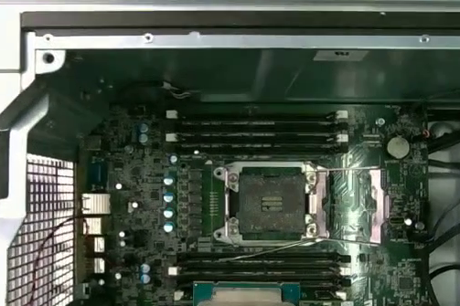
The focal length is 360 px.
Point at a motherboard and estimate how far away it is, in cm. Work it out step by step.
Location: (304, 195)
Edge pixels: (101, 230), (422, 237)
Apparent size = sqrt((422 - 101)^2 + (237 - 230)^2) = 321 px
Physical size ≈ 28.4 cm
Depth = focal length * physical size / apparent size = 360 * 28.4 / 321 = 31.9 cm
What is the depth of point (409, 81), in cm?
26.9
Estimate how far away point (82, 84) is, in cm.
23.4
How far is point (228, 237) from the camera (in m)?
0.32
